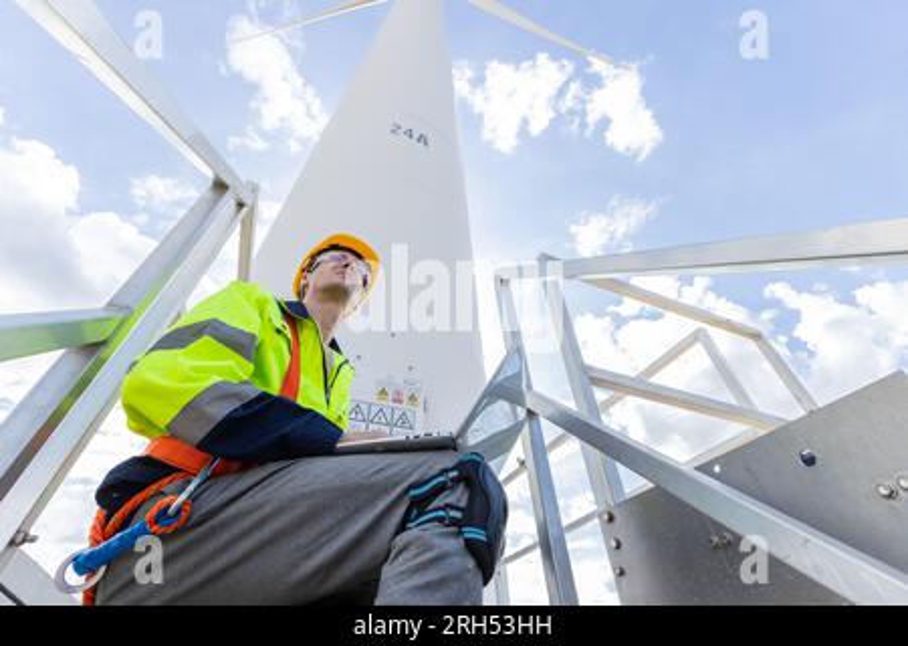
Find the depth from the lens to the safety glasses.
From where the picture was taken, the safety glasses are about 145 centimetres away.
